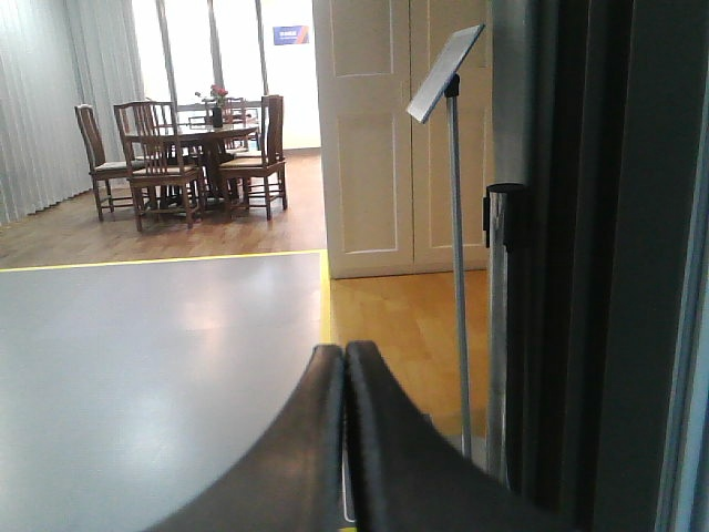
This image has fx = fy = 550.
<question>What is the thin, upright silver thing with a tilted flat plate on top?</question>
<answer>a sign stand</answer>
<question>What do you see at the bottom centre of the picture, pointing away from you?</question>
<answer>Those are the dark fingers of your own gripper.</answer>
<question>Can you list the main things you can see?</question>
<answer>table, chairs, flowers, cream doors, curtain, metal stands, gripper fingers</answer>
<question>Which is the far one, the dark grey panel at (620, 267) or the surface at (43, 491)?</question>
<answer>The surface at (43, 491)</answer>
